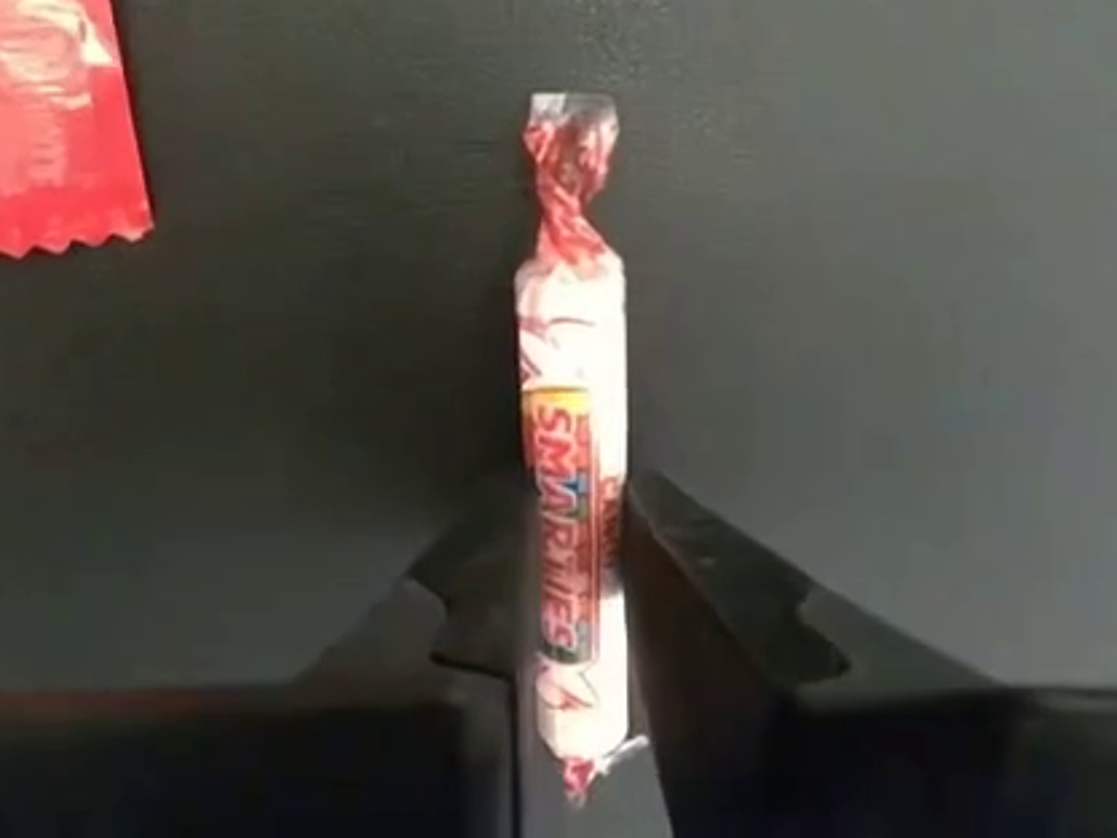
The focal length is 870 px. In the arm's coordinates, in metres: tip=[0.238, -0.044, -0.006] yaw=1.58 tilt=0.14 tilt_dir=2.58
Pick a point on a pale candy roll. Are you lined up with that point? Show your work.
Pale candy roll: pixel (569, 504)
Going straight down, the gripper lands at: (593, 507)
Gap right in the image ≈ -0.005 m
Gap up in the image ≈ 0.005 m
Image right, in the arm's axes = (cos(yaw), sin(yaw)) = (cos(1.58), sin(1.58)) = (-0.009, 1.000)
Image up, in the arm's axes = (-sin(yaw), cos(yaw)) = (-1.000, -0.009)
Move = gap right × image right + gap up × image up = -0.005 × (-0.009, 1.000) + 0.005 × (-1.000, -0.009) = (-0.005, -0.005) m
Target = tip + move = (0.238, -0.044) + (-0.005, -0.005) = (0.233, -0.049) m
Length of the move = √((-0.005)² + (-0.005)²) = 0.007 m
Lined up (within 0.02 m)? 0.007 < 0.02, so yes
